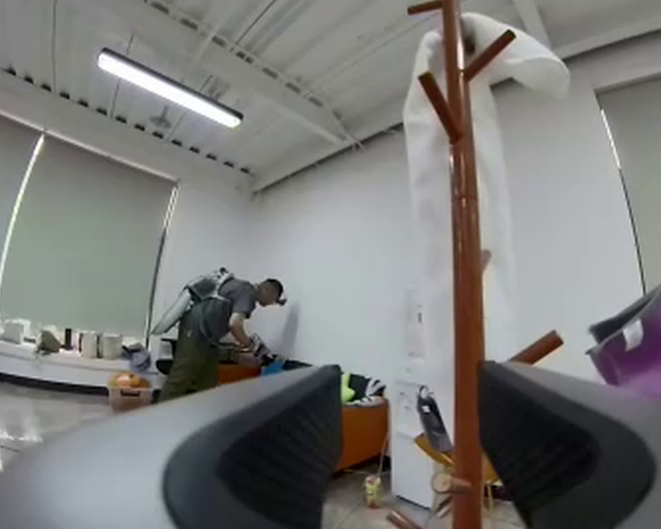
A straight line from the pole seen at (466, 375) to pixel (355, 470) would be 209 centimeters long.
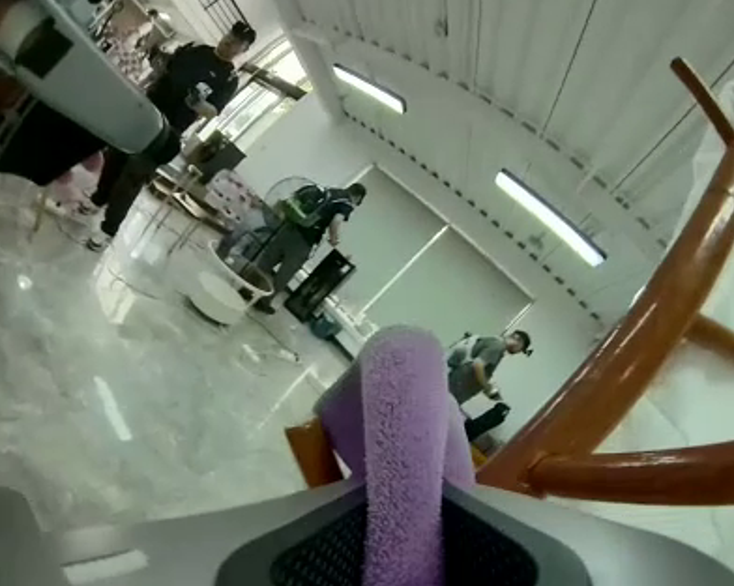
A straight line from the pole seen at (665, 332) to pixel (575, 173) would be 244 centimeters long.
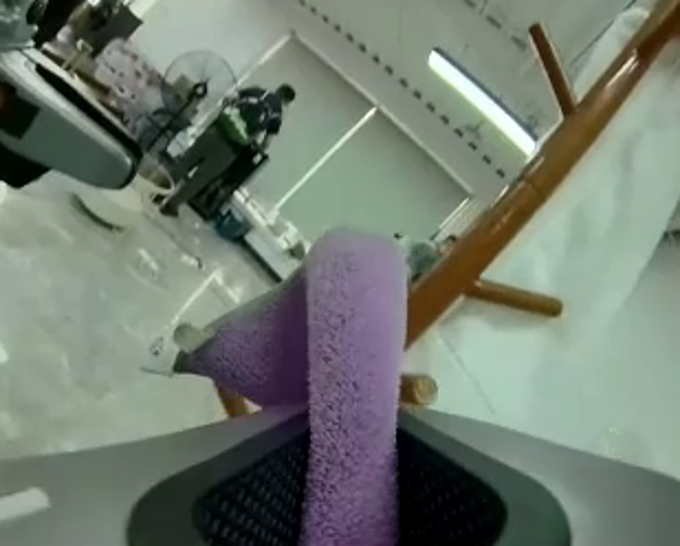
A straight line from pixel (428, 381) to pixel (280, 56) would be 479 centimeters long.
